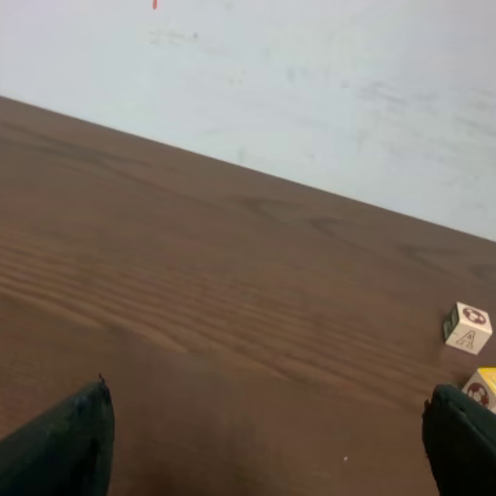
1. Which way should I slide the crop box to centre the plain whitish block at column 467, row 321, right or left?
Right.
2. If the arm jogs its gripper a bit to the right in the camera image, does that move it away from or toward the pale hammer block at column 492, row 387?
Toward.
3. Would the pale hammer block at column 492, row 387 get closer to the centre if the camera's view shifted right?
Yes.
